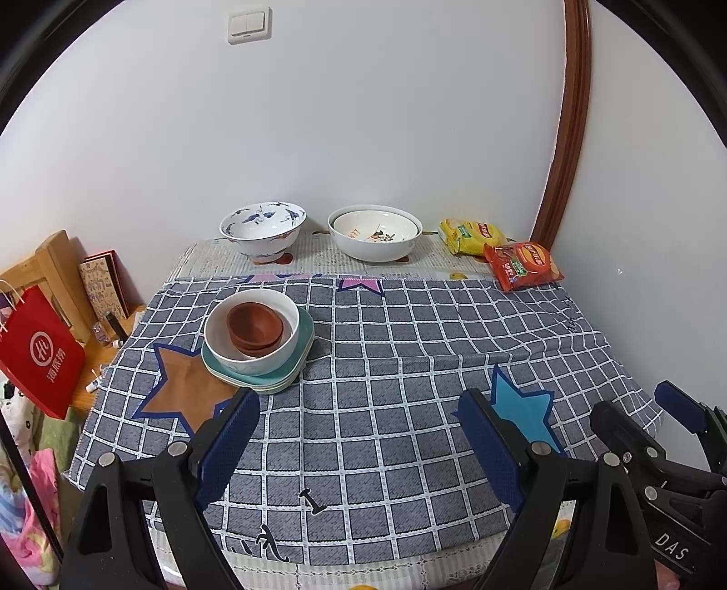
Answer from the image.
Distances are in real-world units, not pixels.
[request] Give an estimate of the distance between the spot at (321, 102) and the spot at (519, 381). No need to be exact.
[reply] Around 0.64 m, point to point.
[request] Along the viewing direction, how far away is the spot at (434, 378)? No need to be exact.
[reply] 0.36 m, roughly.
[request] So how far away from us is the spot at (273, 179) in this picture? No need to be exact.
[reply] I'd estimate 0.56 m.
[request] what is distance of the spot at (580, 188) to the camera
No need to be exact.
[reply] Somewhere near 0.52 m.
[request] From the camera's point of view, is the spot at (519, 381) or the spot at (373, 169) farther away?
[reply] The spot at (373, 169) is further.
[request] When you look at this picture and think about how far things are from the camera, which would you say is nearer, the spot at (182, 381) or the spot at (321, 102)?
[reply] It looks like the spot at (182, 381) is nearer.
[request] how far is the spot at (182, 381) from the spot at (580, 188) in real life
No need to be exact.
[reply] Around 0.97 m.
